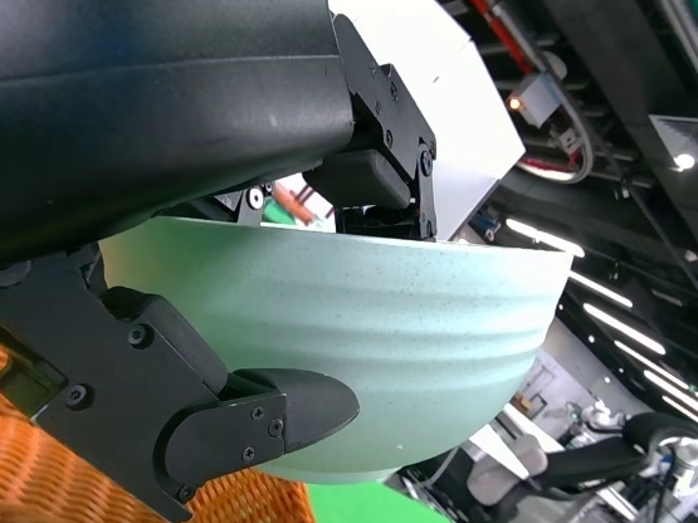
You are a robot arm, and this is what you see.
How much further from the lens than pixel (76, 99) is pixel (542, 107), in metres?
4.70

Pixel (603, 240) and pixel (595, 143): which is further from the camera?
pixel (603, 240)

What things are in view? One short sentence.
A pale green bowl, a black gripper, an orange woven basket, a green surface and ceiling lights are in view.

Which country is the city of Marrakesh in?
Marrakesh is in Morocco.

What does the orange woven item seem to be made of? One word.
Wicker

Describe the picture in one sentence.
A black robotic gripper is at a pale green bowl above an orange woven item, with a cluttered indoor workspace and lit ceiling behind.

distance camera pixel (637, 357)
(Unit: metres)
6.10

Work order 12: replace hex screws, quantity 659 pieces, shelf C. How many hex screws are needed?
659 pieces

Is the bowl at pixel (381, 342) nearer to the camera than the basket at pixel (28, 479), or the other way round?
bowl

